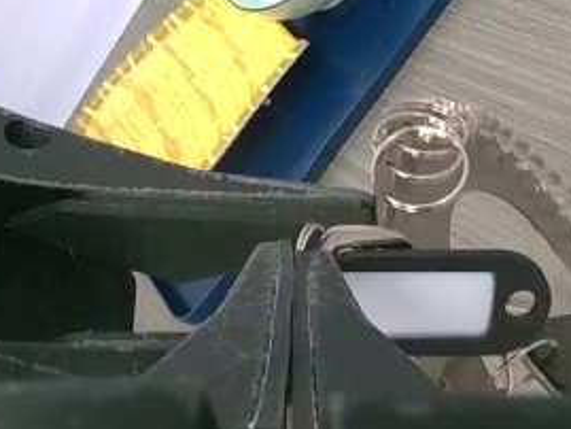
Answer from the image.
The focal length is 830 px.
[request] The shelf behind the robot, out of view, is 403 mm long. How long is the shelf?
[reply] 403 mm
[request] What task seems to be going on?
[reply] Gripping a key tag by its ring
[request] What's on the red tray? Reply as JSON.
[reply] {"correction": "the tray is blue, not red", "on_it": "a yellow patterned item"}
[request] Would the spot at (147, 255) be farther from the viewpoint than the spot at (281, 379)? Reply YES or NO.
[reply] YES
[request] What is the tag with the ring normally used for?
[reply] Labelling keys
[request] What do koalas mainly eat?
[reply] Eucalyptus leaves
[request] depth of the spot at (438, 294)
Round it.
[reply] Looks like 7 inches.
